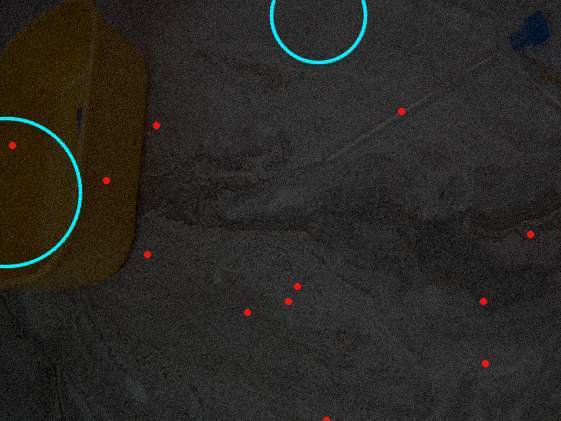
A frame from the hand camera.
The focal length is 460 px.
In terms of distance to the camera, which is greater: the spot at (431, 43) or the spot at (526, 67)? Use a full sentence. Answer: Of the spot at (431, 43) and the spot at (526, 67), the more distant from the viewpoint is the spot at (431, 43).
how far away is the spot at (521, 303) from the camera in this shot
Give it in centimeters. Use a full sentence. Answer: From the viewpoint of this photo, the spot at (521, 303) is 23.7 cm away.
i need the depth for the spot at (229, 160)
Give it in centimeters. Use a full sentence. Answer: The z-distance from the camera to the spot at (229, 160) is 40.8 cm.
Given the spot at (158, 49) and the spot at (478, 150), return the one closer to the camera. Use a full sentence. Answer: When the spot at (158, 49) and the spot at (478, 150) are compared by distance to the camera, the closer is the spot at (478, 150).
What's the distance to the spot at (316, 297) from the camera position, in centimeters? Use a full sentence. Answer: The camera is separated from the spot at (316, 297) by 31.8 cm.
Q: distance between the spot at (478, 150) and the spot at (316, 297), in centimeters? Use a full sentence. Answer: distance from the spot at (478, 150) to the spot at (316, 297) is roughly 13.8 cm
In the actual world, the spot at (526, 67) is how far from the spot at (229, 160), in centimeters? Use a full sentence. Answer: The estimated distance from the spot at (229, 160) to the spot at (526, 67) is 23.5 cm.
